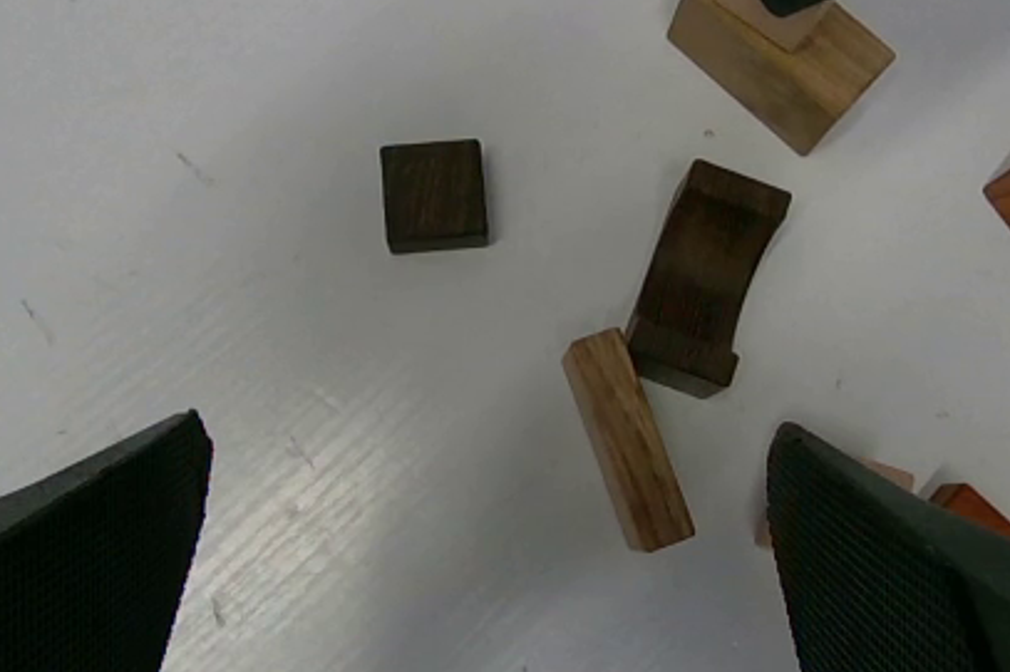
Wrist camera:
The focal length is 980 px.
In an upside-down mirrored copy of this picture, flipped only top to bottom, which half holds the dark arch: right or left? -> right
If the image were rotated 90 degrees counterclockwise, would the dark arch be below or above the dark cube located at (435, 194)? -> above
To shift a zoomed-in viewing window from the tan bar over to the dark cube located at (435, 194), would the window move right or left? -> left
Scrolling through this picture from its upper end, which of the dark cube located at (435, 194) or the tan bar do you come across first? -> the dark cube
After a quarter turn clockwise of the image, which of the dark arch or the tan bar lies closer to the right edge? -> the dark arch
